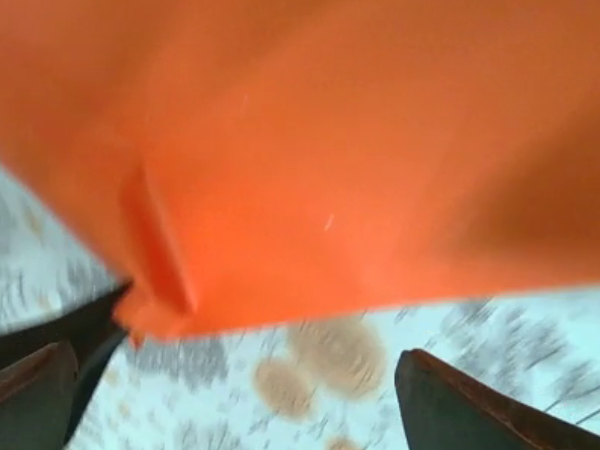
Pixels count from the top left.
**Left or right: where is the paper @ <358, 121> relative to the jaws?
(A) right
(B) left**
(A)

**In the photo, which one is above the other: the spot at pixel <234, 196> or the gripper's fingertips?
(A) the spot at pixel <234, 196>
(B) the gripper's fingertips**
(A)

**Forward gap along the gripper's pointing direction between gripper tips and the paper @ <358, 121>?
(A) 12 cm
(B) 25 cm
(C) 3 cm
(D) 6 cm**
(D)

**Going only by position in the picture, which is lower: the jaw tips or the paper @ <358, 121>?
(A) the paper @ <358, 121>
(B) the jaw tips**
(B)

